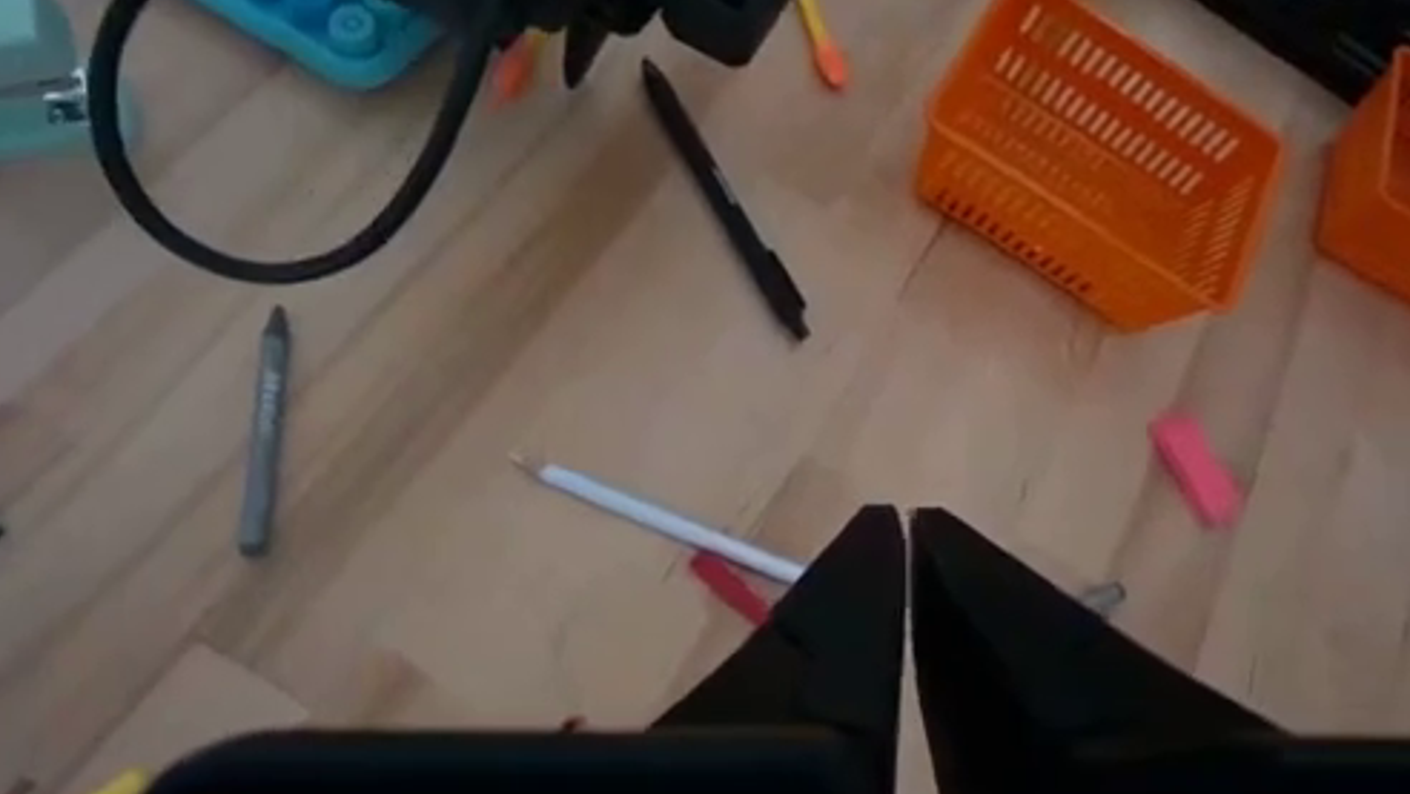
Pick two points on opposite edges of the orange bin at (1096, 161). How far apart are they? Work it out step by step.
Real span ≈ 11.6 cm
Opposite edges: (1038, 268), (1170, 63)
Apparent span = √((1170 − 1038)² + (268 − 63)²) = 244 px
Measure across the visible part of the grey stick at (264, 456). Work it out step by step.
Real span ≈ 8.9 cm
Opposite edges: (252, 557), (282, 307)
Apparent span = √((282 − 252)² + (557 − 307)²) = 252 px
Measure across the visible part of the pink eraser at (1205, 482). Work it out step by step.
Real span ≈ 5.4 cm
Opposite edges: (1163, 416), (1229, 520)
Apparent span = √((1229 − 1163)² + (520 − 416)²) = 123 px
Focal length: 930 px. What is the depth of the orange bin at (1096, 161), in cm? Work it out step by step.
Distance = focal length × real span / apparent span = 930 × 11.6 / 244 = 44.2 cm
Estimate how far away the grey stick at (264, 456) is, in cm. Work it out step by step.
Distance = focal length × real span / apparent span = 930 × 8.9 / 252 = 32.8 cm
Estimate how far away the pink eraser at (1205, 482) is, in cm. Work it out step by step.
Distance = focal length × real span / apparent span = 930 × 5.4 / 123 = 40.8 cm
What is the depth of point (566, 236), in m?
0.372
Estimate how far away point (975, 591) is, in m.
0.082
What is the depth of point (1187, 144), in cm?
45.0
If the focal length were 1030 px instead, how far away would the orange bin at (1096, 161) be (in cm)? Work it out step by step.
Distance = focal length × real span / apparent span = 1030 × 11.6 / 244 = 49.0 cm
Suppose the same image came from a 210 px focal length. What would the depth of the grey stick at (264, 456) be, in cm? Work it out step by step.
Distance = focal length × real span / apparent span = 210 × 8.9 / 252 = 7.4 cm
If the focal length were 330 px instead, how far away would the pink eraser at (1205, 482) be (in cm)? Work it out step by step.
Distance = focal length × real span / apparent span = 330 × 5.4 / 123 = 14.5 cm
